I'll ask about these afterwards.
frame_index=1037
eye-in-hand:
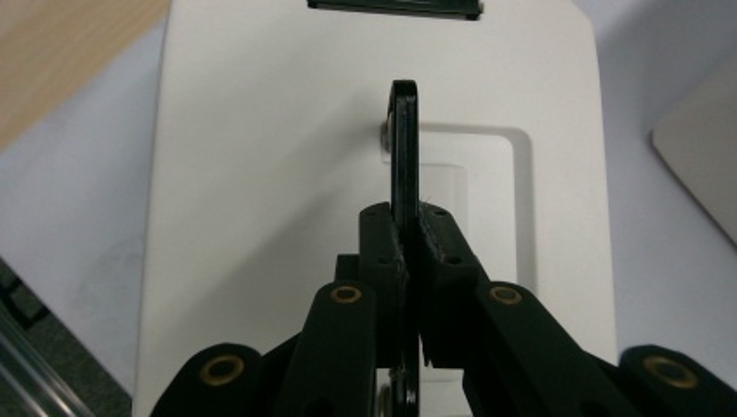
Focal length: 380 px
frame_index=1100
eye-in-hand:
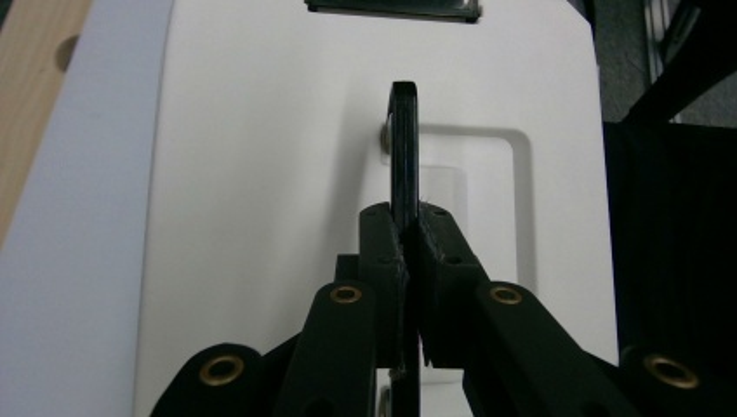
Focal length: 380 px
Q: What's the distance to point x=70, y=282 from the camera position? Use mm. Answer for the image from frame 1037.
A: 201 mm
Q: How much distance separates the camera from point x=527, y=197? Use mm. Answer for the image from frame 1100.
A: 194 mm
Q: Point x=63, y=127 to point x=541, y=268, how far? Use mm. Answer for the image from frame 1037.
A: 264 mm
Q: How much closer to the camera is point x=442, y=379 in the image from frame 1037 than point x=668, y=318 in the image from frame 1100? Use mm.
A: 215 mm
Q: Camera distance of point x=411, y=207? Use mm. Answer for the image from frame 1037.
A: 108 mm
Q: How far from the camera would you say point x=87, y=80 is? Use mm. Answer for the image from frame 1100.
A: 366 mm
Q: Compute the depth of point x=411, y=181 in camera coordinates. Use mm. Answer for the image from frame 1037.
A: 109 mm
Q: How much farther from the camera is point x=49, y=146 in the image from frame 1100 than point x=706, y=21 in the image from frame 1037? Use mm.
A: 114 mm
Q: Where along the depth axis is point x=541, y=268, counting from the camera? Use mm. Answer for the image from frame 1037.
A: 177 mm
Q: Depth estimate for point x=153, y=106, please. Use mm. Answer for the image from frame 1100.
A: 363 mm
